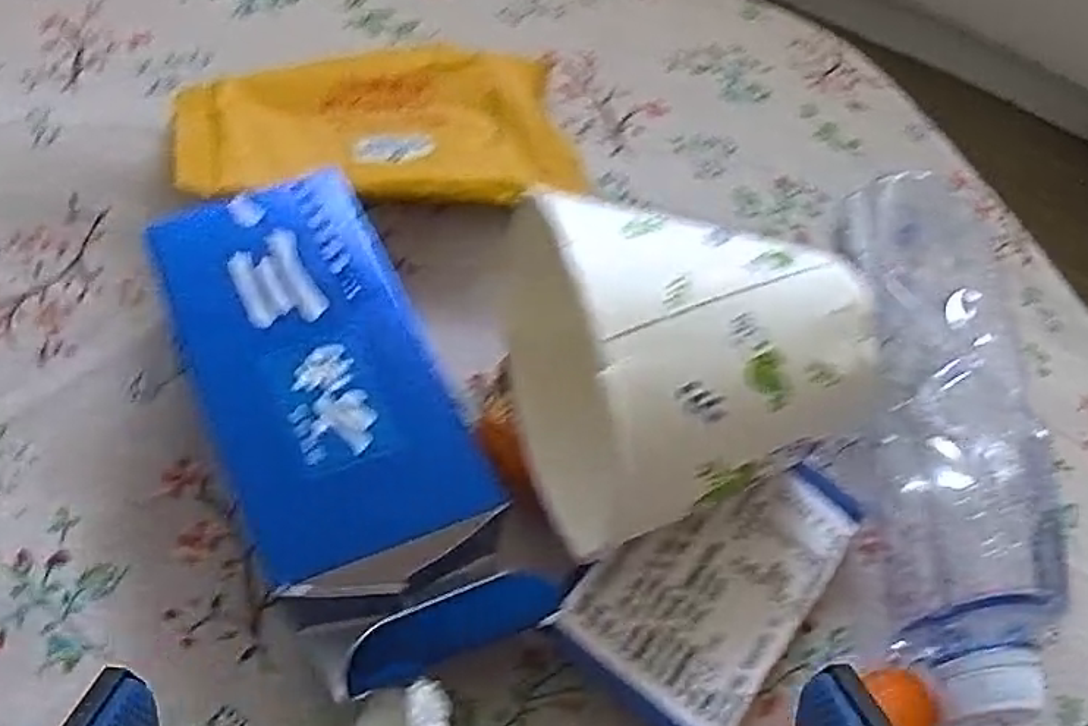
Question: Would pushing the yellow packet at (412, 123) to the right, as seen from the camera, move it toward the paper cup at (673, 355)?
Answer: Yes.

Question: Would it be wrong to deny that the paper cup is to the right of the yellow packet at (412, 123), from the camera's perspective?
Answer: Yes.

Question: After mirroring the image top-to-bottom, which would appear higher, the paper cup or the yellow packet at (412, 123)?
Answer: The paper cup.

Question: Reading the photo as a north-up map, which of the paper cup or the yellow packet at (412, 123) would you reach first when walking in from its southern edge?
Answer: The paper cup.

